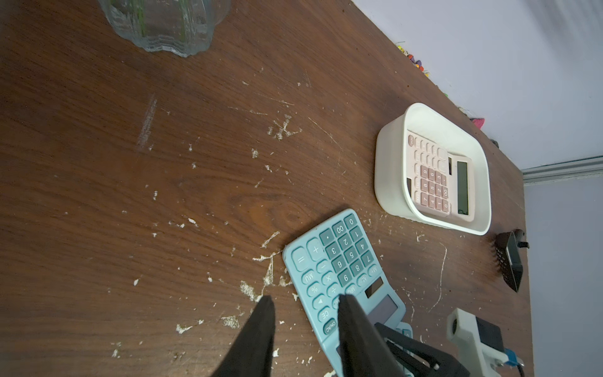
The gripper's vertical error to the white storage box @ (x=419, y=121), expressed in its own frame, is 21 mm up.
The distance separating the teal calculator @ (x=331, y=263) from the fingertips is 166 mm.
Looking through the camera, the white storage box @ (x=419, y=121) is about 344 mm away.
For the fingers to line up with the white storage box @ (x=419, y=121), the hand should shift 188 mm to the right.
